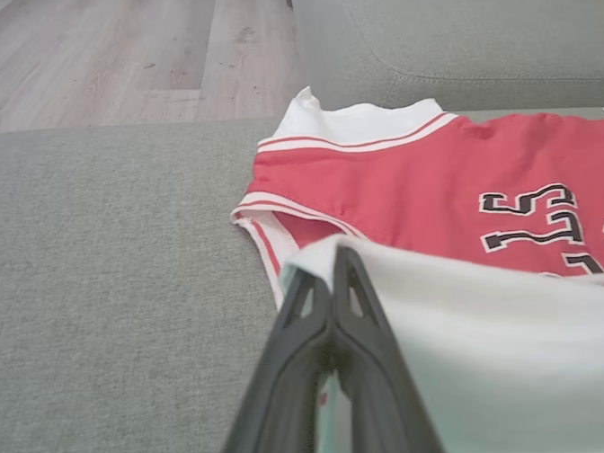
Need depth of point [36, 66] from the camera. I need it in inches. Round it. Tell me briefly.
Maybe 48 in.
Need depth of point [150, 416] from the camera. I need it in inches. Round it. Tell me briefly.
Maybe 7 in.
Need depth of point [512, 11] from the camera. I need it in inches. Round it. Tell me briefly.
Maybe 24 in.
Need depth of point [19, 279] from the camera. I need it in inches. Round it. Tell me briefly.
Maybe 9 in.
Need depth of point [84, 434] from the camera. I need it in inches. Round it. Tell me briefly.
Maybe 7 in.
